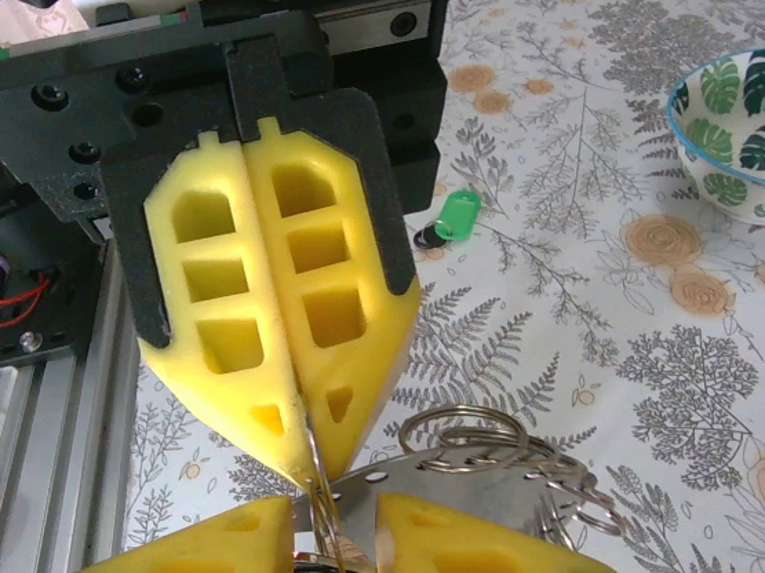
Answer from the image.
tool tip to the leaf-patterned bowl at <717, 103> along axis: 27 cm
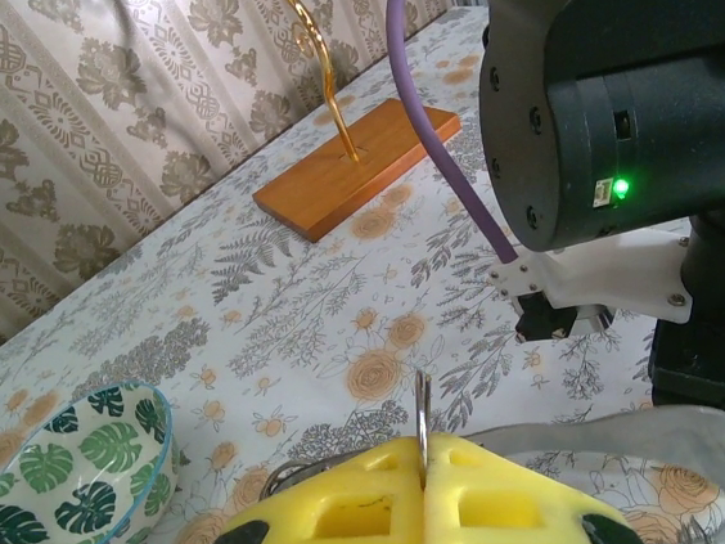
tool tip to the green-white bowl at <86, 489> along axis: 17 cm
